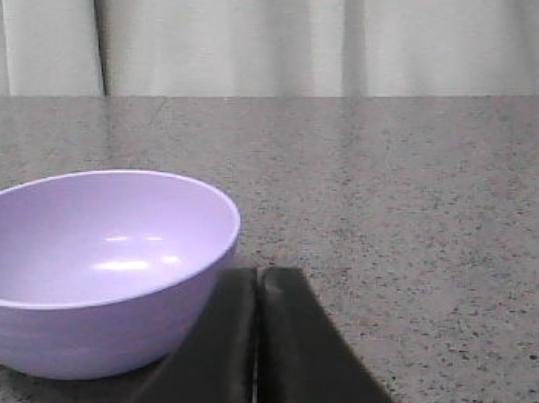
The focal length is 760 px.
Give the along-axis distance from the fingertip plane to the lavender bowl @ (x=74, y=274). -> 0.225 metres
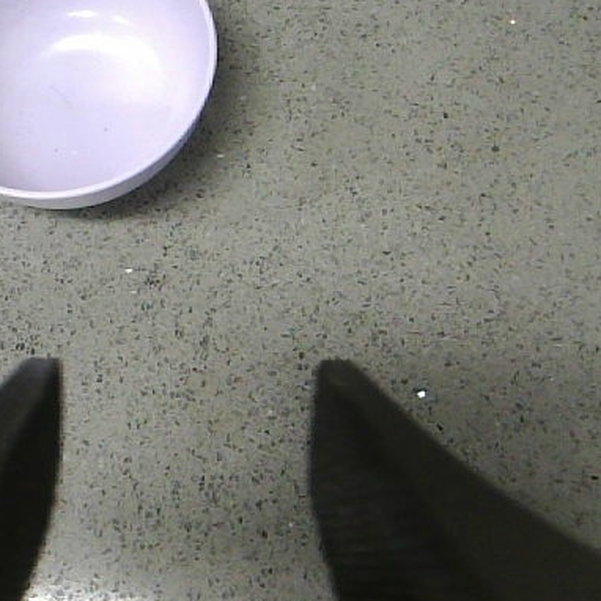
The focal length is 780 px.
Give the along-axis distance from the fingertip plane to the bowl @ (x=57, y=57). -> 0.275 metres
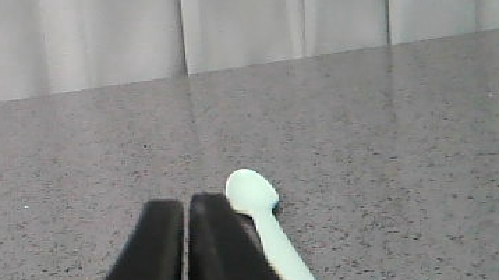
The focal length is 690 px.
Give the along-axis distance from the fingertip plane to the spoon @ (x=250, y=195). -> 0.268 metres
